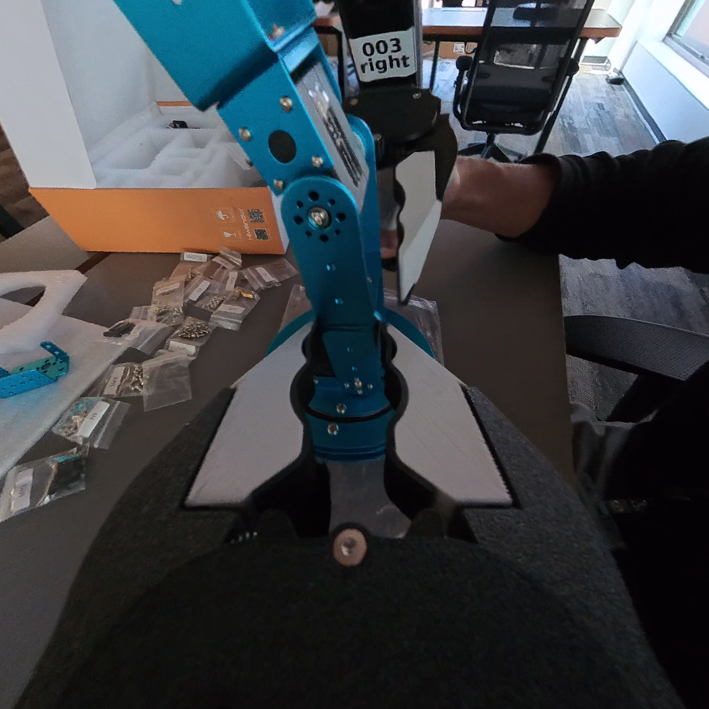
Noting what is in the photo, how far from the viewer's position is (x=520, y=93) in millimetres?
1638

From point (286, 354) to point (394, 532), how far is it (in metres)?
0.171

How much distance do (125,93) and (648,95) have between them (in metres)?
4.452

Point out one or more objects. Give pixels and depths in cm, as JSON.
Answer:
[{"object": "office chair", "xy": [529, 65], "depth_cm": 155.9}, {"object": "dark table", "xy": [490, 345], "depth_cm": 30.9}, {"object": "blue bracket", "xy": [34, 372], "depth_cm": 26.6}]

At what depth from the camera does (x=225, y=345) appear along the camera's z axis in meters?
0.313

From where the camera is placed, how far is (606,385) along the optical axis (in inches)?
44.01

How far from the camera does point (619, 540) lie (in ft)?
1.016

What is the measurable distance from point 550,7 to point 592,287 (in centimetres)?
130.0

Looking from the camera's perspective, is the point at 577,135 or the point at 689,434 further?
the point at 577,135

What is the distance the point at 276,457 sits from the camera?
0.071 meters

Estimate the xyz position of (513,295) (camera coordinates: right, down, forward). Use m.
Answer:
(0.188, -0.069, 0.352)

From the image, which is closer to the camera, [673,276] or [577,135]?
[673,276]

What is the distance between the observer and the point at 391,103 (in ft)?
0.660

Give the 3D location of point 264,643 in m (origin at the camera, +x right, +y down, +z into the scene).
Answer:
(-0.012, 0.040, 0.041)

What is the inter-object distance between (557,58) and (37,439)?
2.402 metres

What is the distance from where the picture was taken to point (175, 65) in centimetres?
6.7

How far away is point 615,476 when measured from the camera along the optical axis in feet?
1.213

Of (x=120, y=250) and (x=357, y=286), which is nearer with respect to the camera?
(x=357, y=286)
